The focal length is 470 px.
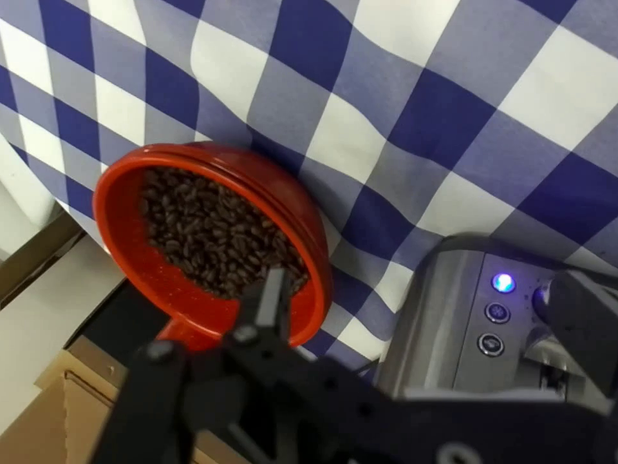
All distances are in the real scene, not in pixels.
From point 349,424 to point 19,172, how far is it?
3.324ft

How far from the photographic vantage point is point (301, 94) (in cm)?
27.1

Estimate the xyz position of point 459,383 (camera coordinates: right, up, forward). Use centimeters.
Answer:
(7.0, -7.1, 21.7)

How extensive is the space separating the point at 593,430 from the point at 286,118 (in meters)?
0.235

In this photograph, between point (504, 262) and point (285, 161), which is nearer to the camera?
point (504, 262)

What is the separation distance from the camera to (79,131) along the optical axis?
1.283 feet

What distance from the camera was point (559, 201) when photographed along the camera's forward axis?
0.244 meters

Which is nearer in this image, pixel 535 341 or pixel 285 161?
pixel 535 341

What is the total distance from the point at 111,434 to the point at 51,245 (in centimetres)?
75.9

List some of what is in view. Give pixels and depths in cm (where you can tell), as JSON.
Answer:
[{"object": "blue light", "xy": [503, 282], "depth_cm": 24.1}, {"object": "knob", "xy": [541, 299]}, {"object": "bowl", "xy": [309, 213], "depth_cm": 28.9}]

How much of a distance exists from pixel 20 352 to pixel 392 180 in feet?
3.495

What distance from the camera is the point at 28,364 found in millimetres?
1055

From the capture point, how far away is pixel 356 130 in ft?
0.892

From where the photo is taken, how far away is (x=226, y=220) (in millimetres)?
322

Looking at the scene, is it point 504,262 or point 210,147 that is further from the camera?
point 210,147

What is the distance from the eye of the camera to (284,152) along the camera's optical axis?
0.302 metres

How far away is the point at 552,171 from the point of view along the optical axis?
0.235m

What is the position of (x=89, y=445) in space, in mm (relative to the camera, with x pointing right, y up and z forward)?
(-353, -345, 778)
